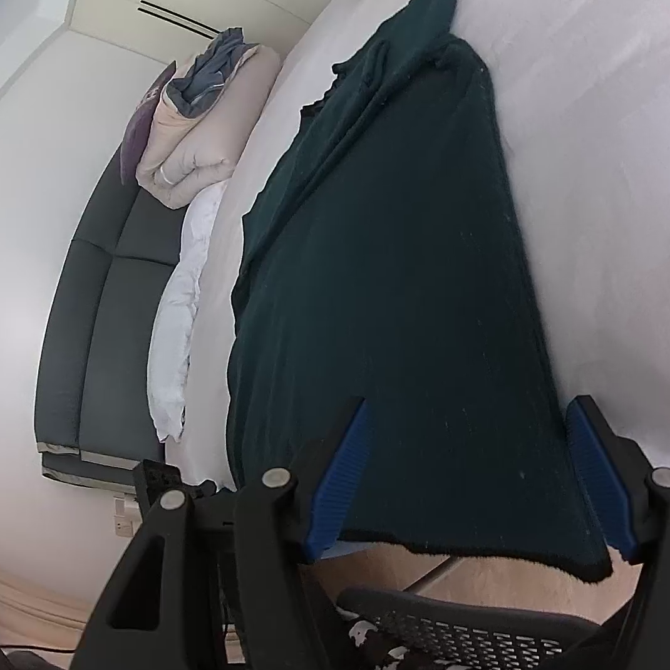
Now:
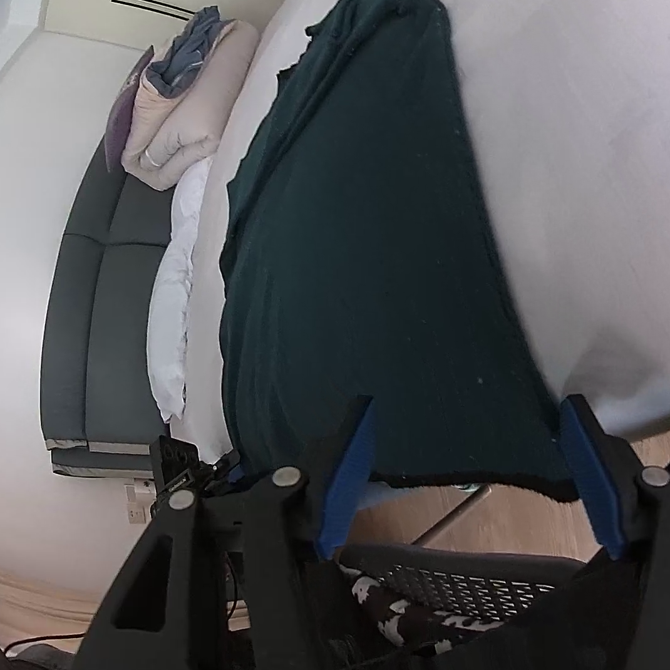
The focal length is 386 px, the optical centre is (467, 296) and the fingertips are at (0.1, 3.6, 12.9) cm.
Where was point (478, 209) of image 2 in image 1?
[527, 309]
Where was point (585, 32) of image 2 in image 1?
[645, 124]
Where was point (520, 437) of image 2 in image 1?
[556, 525]
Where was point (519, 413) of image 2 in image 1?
[557, 504]
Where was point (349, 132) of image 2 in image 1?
[381, 190]
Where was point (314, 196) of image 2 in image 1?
[340, 251]
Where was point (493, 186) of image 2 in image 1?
[543, 286]
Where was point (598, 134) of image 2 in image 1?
[657, 245]
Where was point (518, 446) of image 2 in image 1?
[554, 533]
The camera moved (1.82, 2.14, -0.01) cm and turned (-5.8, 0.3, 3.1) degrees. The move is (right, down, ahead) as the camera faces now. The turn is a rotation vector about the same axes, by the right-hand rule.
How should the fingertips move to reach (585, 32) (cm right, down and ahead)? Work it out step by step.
Match in image 1: (645, 124)
Lens distortion: significant, but it mostly cancels in the depth
Corrected for the turn = (645, 124) rotated by (5.8, -0.3, -3.1) degrees = (641, 65)
Disparity in x = 641 − 585 = 56 px
Pixels from centre = 641 − 467 = 174 px
Depth = (focal length × move right − pixels from centre × move ahead) ÷ disparity = (386 × 1.82 − 174 × (-0.01)) ÷ 56 = (702.52 − (-1.74)) ÷ 56 = 704.26 ÷ 56 = 12.6 cm
Right of the camera ≈ 4.9 cm
Down from the camera ≈ -10.9 cm
Offset = (right, down, depth) − fingertips = (4.9, -10.9, 12.6) − (0.1, 3.6, 12.9) = (4.8, -14.5, -0.3) cm
Between the fingers? no
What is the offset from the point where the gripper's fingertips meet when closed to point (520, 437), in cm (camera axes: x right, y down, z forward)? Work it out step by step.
Match in image 1: (556, 525)
Lens distortion: too large to triangulate
Estimated depth ≈ 13.8 cm
Right of the camera ≈ 2.0 cm
Down from the camera ≈ 5.3 cm
Offset = (right, down, depth) − fingertips = (2.0, 5.3, 13.8) − (0.1, 3.6, 12.9) = (1.9, 1.7, 0.9) cm
Between the fingers? no
